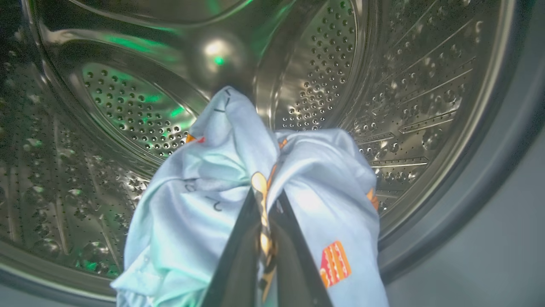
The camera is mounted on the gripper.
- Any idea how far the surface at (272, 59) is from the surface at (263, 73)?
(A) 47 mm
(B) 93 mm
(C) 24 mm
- (C)
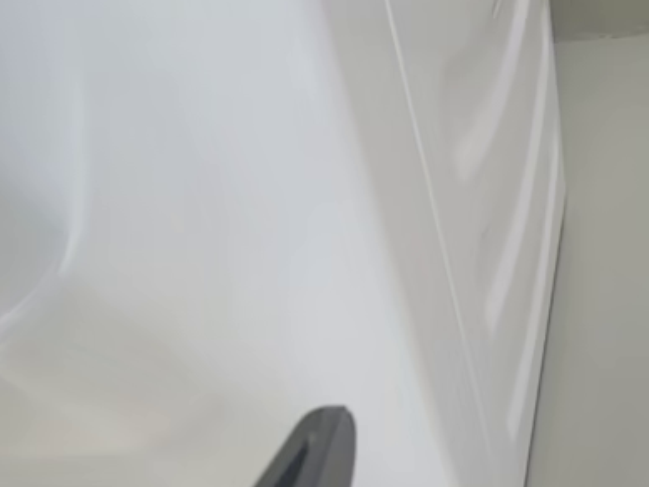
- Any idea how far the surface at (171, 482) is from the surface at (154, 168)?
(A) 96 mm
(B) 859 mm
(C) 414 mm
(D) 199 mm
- (D)
